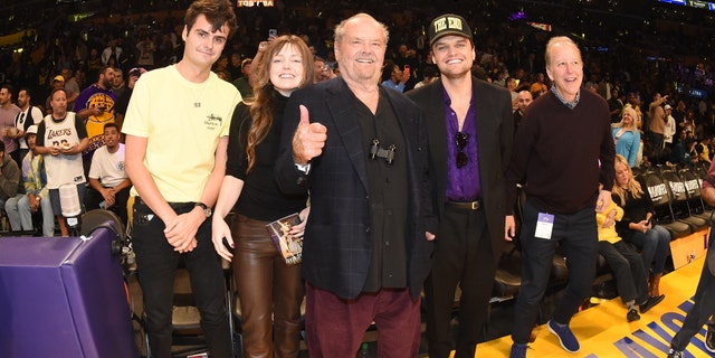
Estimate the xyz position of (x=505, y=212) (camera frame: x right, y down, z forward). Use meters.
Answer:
(0.78, 0.17, 3.09)

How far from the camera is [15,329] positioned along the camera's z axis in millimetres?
2412

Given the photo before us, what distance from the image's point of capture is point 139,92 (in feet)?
8.52

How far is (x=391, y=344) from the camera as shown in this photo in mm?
2475

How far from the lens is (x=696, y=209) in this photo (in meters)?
6.93

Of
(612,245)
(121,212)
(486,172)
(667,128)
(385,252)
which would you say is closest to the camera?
(385,252)

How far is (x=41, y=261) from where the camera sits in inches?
93.2

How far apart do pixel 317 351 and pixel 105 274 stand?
1.03 m

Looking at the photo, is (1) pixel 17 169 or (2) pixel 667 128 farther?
(2) pixel 667 128

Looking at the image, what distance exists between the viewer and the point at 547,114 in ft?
11.1

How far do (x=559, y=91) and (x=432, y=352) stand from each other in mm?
1668

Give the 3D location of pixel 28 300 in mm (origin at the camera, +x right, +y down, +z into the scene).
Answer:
(-1338, 493, 2379)

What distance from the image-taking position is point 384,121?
2.41 metres

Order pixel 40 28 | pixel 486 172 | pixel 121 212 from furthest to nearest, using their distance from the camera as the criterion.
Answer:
pixel 40 28
pixel 121 212
pixel 486 172

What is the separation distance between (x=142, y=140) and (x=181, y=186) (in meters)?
0.27

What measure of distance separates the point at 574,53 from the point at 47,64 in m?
12.8

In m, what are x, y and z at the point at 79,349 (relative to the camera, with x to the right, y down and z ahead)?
(-1.15, 0.71, 2.43)

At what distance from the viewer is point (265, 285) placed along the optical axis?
276cm

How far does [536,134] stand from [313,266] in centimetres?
172

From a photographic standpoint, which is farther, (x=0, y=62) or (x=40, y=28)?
(x=40, y=28)

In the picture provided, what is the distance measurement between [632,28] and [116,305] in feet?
86.6

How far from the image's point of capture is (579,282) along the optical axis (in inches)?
141

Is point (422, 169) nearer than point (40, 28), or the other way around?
point (422, 169)
